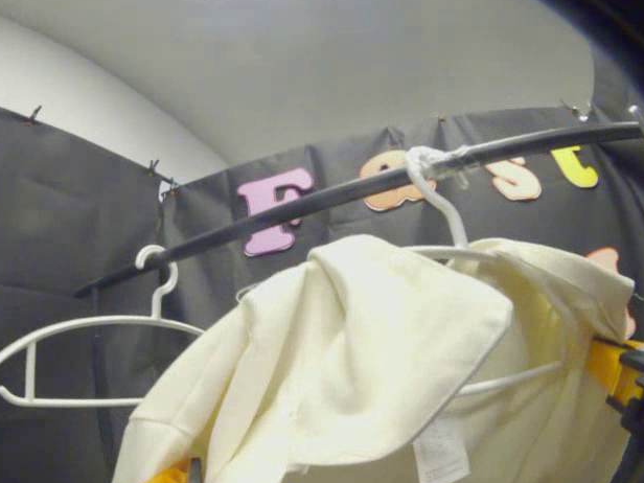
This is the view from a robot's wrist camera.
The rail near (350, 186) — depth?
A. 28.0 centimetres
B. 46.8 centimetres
A
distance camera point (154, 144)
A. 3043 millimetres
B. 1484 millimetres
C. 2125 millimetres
C
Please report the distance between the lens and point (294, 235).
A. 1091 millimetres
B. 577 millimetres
A
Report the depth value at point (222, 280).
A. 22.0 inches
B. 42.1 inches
B
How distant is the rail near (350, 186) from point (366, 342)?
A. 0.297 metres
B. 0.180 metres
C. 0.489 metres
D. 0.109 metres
B
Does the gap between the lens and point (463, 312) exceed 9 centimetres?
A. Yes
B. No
A
